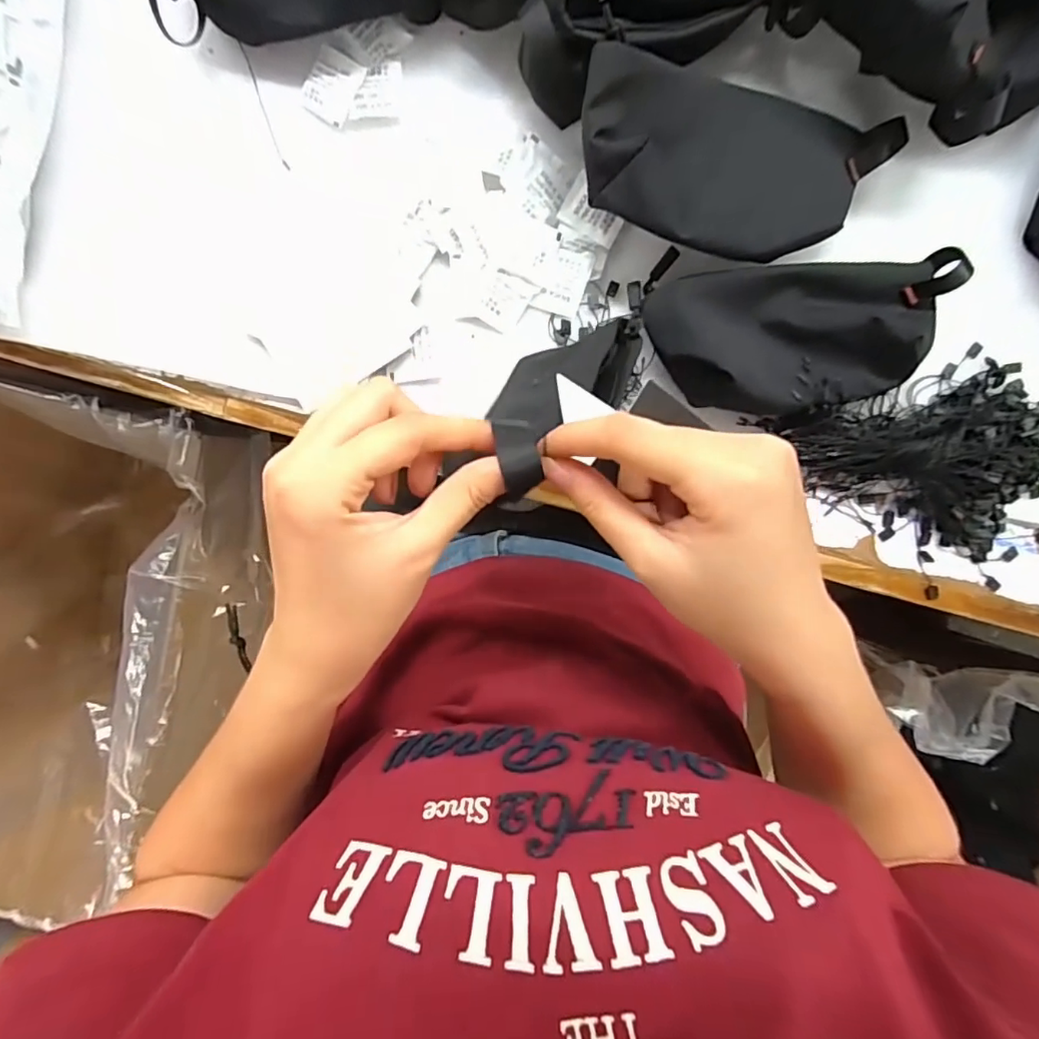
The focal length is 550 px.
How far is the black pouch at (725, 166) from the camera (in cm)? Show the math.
Opposite edges: (590, 57), (906, 143)
Real size ≈ 20.5 cm
Apparent size = √((906 - 590)² + (143 - 57)²) = 327 px
Distance = focal length · real size / apparent size = 550 · 20.5 / 327 = 34.5 cm
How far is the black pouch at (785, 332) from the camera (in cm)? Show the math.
Opposite edges: (642, 306), (972, 274)
Real size ≈ 22.1 cm
Apparent size = √((972 - 642)² + (306 - 274)²) = 332 px
Distance = focal length · real size / apparent size = 550 · 22.1 / 332 = 36.6 cm
